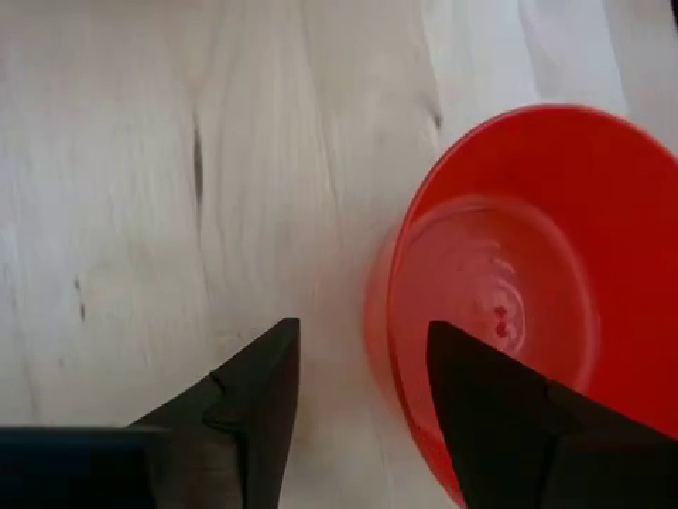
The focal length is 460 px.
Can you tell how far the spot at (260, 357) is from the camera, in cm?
8 centimeters
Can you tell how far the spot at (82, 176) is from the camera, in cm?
13 centimeters
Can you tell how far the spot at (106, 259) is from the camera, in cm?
13 centimeters
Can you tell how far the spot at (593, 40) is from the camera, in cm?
20 centimeters
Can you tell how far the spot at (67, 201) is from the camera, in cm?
13 centimeters
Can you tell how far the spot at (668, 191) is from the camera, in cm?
15 centimeters
